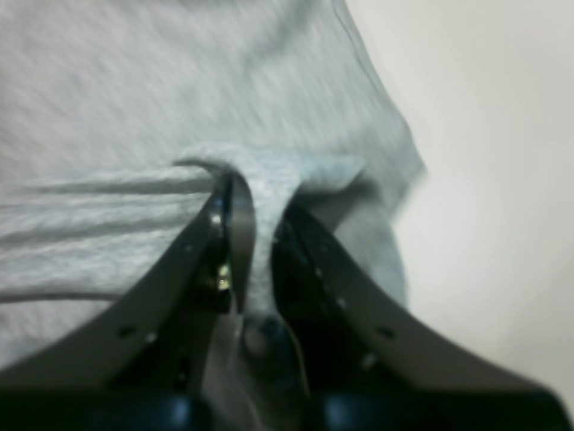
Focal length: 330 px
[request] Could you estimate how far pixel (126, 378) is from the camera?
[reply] ~48 mm
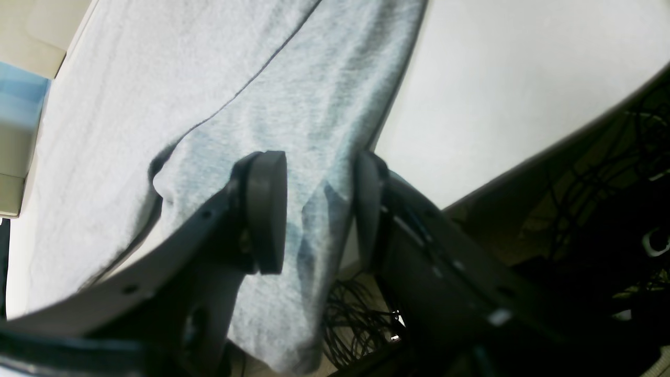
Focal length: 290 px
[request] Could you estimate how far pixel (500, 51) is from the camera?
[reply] ~106 mm
